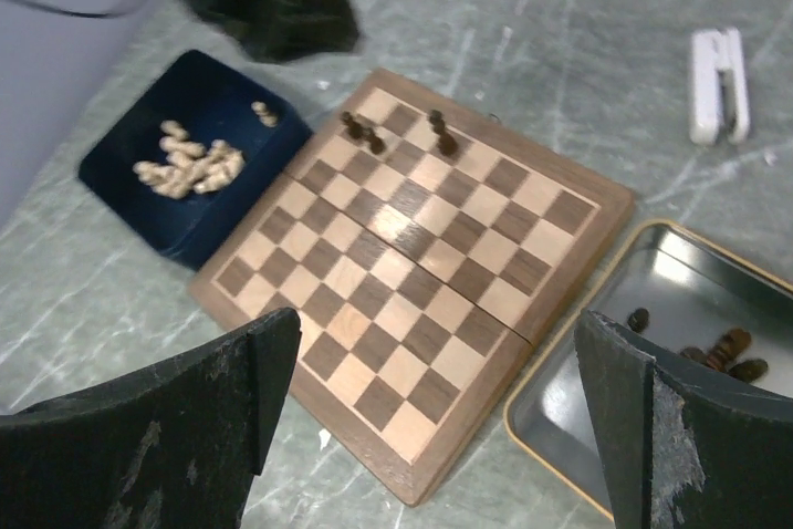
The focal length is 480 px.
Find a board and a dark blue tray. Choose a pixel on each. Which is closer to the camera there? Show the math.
Board: at (427, 251), depth ≈ 39.7 cm
Dark blue tray: at (202, 94), depth ≈ 54.9 cm
Depths: 39.7 < 54.9
Closer to the camera: board
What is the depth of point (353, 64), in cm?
52.8
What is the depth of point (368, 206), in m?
0.43
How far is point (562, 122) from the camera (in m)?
0.44
